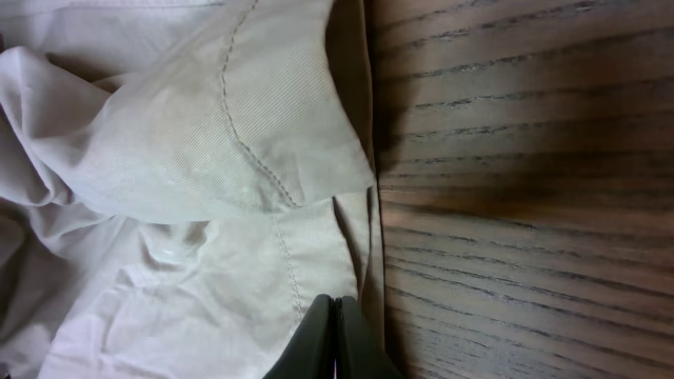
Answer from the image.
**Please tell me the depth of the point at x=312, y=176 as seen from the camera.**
Somewhere near 11.3 centimetres.

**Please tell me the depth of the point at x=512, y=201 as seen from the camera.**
Somewhere near 10.0 centimetres.

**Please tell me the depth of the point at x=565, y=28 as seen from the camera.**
Somewhere near 8.2 centimetres.

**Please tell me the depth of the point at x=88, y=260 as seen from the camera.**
Somewhere near 20.2 centimetres.

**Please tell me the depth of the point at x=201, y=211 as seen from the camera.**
Somewhere near 13.1 centimetres.

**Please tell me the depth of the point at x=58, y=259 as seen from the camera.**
Somewhere near 20.9 centimetres.

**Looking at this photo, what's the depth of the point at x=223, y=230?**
It's about 15.1 centimetres away.

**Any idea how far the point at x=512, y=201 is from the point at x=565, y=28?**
Somewhere around 4.6 centimetres.

